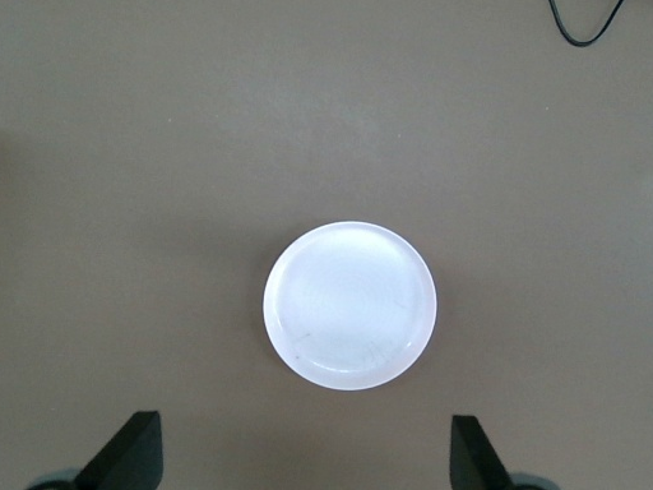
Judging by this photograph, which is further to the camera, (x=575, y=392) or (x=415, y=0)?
(x=575, y=392)

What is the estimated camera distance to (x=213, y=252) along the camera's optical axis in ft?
1.77

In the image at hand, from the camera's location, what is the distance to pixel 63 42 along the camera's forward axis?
0.52 metres

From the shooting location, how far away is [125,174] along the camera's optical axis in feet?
1.74

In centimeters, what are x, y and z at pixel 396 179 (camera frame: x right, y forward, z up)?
(7.5, 52.9, 7.1)

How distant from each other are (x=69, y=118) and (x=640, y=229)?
0.63 metres

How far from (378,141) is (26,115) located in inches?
14.59

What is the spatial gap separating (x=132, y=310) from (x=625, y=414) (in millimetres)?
577

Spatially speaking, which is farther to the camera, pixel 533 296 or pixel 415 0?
pixel 533 296

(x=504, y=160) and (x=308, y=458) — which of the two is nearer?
(x=504, y=160)

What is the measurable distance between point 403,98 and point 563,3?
0.638ft

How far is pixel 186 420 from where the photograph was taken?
1.846ft

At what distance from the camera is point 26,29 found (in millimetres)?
515

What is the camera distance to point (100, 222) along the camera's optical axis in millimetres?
537

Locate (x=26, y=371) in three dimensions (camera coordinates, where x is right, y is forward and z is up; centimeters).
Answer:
(-33.5, 55.7, -14.2)

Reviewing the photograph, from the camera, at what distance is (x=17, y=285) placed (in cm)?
54.6

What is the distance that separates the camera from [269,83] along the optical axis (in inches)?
20.42

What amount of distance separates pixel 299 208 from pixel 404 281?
5.47 inches

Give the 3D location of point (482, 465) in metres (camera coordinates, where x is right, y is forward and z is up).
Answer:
(0.038, 0.117, -0.053)

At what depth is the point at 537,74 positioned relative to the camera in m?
0.52

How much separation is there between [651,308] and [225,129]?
20.26 inches
